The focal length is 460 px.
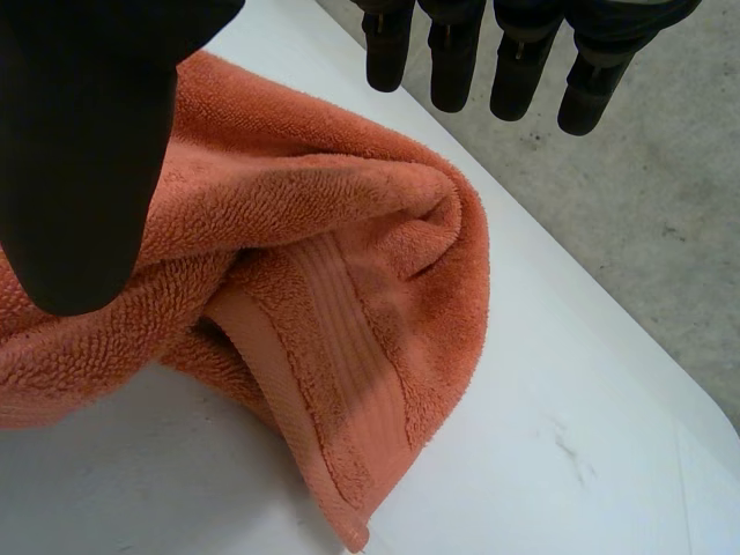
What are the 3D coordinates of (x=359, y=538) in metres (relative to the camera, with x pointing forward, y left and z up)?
(0.156, 0.002, -0.091)

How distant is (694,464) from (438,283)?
38.2 cm

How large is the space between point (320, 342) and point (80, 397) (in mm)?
73

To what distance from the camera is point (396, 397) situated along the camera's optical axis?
0.560ft

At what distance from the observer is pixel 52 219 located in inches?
2.79

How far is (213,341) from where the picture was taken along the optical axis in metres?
0.172

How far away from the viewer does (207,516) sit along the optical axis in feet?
0.479

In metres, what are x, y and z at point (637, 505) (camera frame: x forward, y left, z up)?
(0.301, -0.181, -0.155)

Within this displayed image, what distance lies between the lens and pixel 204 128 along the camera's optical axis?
0.149 m

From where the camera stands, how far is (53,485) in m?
0.128

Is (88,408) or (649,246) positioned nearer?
(88,408)

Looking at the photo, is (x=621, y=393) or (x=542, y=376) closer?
(x=542, y=376)

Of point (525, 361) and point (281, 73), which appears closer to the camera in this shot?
point (525, 361)

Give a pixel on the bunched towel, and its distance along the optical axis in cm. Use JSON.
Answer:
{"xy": [335, 254], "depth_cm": 16.4}

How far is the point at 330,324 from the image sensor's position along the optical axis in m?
0.162

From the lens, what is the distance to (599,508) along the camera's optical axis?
274mm

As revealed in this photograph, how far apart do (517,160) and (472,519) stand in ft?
1.723

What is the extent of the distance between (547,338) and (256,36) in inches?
15.50
